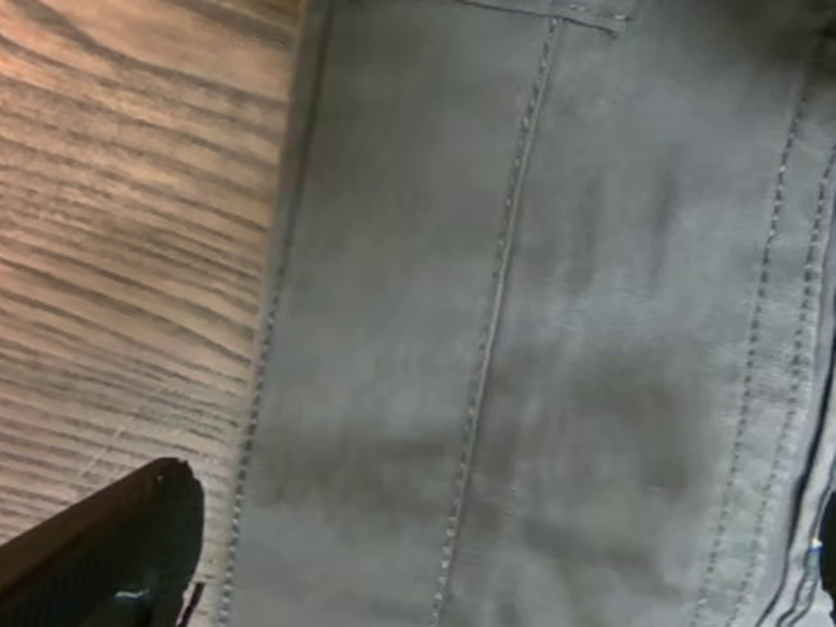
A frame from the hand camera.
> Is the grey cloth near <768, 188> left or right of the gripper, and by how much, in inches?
Maybe 1.9 in right.
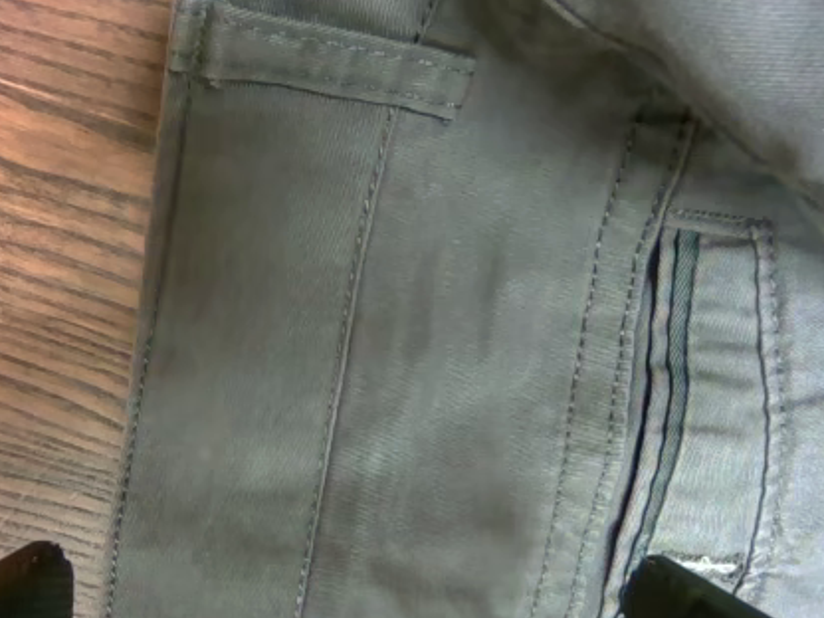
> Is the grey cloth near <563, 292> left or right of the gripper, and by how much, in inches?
Maybe 1.8 in right.
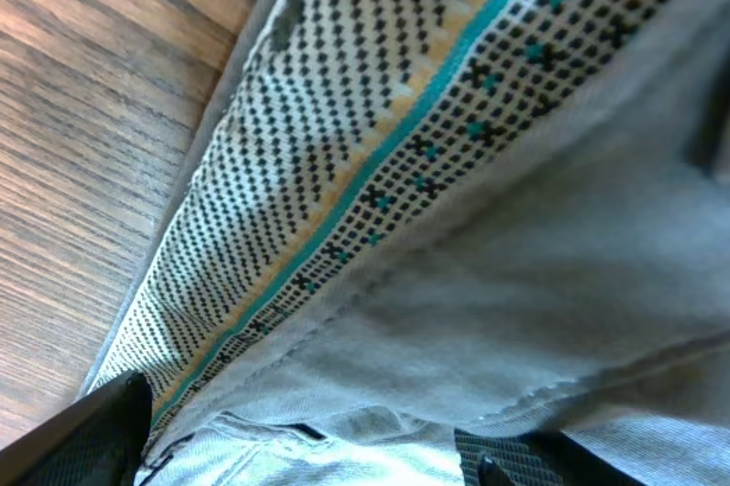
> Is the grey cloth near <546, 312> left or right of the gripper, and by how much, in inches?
Maybe 1.5 in right.
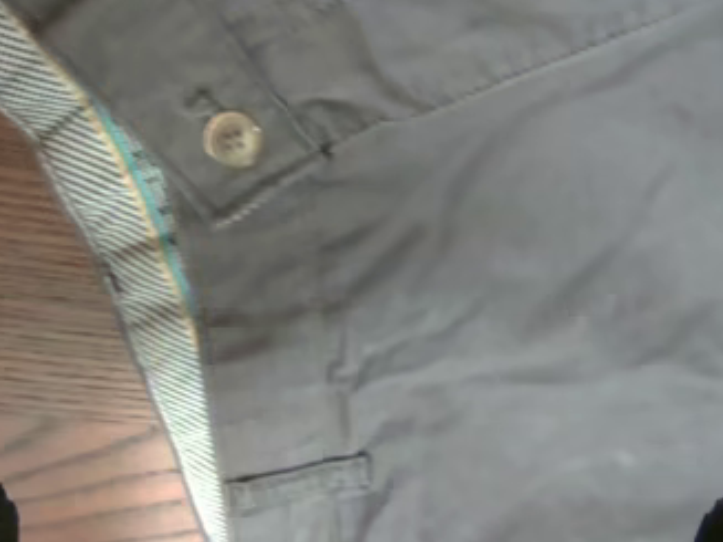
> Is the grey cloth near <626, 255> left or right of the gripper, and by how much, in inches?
Maybe 3.5 in right.
